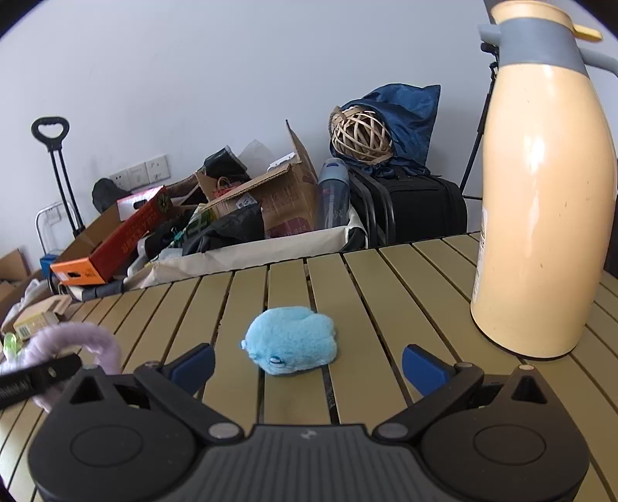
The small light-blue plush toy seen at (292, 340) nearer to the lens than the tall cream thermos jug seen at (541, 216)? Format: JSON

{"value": false}

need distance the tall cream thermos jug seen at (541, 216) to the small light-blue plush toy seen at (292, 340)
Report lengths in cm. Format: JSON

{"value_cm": 22.7}

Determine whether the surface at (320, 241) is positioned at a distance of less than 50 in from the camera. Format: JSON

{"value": true}

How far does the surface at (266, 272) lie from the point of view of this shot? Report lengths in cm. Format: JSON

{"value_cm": 44.5}

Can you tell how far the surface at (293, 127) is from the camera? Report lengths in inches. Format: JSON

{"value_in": 34.0}

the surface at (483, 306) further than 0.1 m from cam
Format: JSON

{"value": true}

